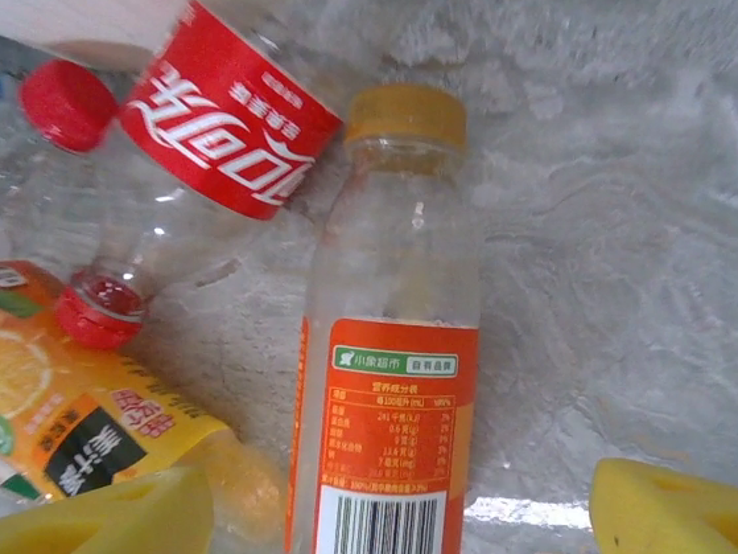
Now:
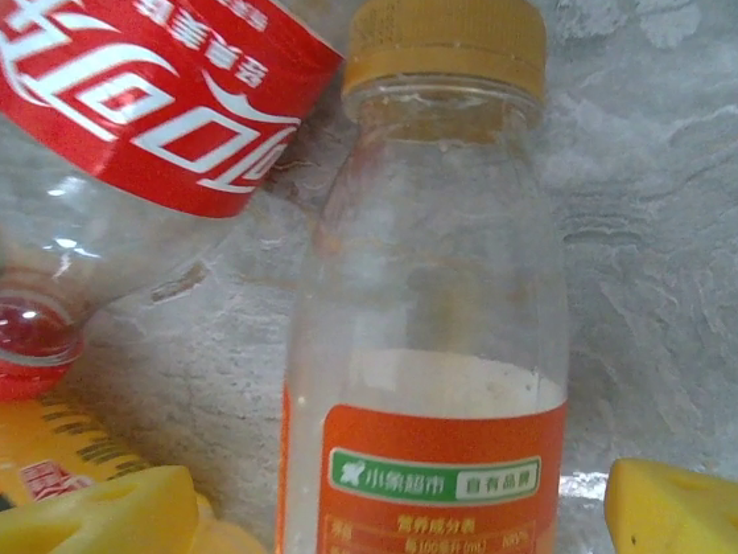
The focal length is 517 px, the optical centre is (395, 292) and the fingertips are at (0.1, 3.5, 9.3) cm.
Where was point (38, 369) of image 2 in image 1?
[124, 324]
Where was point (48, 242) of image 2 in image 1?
[147, 233]
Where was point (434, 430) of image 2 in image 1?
[395, 330]
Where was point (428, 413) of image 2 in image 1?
[391, 323]
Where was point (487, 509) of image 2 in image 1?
[425, 380]
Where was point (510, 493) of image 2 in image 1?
[438, 373]
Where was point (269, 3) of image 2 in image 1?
[304, 93]
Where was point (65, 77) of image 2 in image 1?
[184, 131]
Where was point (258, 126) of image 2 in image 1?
[290, 162]
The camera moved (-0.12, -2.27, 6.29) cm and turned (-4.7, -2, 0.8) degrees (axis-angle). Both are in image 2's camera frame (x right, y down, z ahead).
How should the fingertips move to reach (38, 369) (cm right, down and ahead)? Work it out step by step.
Same point in image 1: (124, 324)
Lens distortion: small
With the camera's turn undone = (124, 324) rotated by (4.7, 2, -0.8) degrees = (147, 285)
Disparity in x = 147 - 38 = 109 px
Pixels from centre = 147 - 395 = -248 px
Depth = (focal length · move right - pixels from centre · move ahead) / disparity = (517 · (-0.12) - (-248) · 6.29) / 109 = (-62.04 - (-1559.92)) / 109 = 1497.88 / 109 = 13.7 cm
Right of the camera = (x - centre x) · depth / focal length = (38 - 395) · 13.7 / 517 = -9.5 cm
Down from the camera = (y - centre y) · depth / focal length = (369 - 292) · 13.7 / 517 = 2.0 cm
From the fingertips = (right, down, depth) - fingertips = (-9.5, 2.0, 13.7) - (0.1, 3.5, 9.3) = (-9.6, -1.5, 4.4) cm
Would the fingertips close on that exact spot? no
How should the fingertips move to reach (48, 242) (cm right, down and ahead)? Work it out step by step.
Same point in image 1: (147, 233)
Lens distortion: small
With the camera's turn undone = (147, 233) rotated by (4.7, 2, -0.8) degrees = (165, 194)
Disparity in x = 165 - 48 = 117 px
Pixels from centre = 165 - 395 = -230 px
Depth = (focal length · move right - pixels from centre · move ahead) / disparity = (517 · (-0.12) - (-230) · 6.29) / 117 = (-62.04 - (-1446.7)) / 117 = 1384.66 / 117 = 11.8 cm
Right of the camera = (x - centre x) · depth / focal length = (48 - 395) · 11.8 / 517 = -7.9 cm
Down from the camera = (y - centre y) · depth / focal length = (242 - 292) · 11.8 / 517 = -1.1 cm
From the fingertips = (right, down, depth) - fingertips = (-7.9, -1.1, 11.8) - (0.1, 3.5, 9.3) = (-8.0, -4.6, 2.5) cm
Would the fingertips close on that exact spot? no
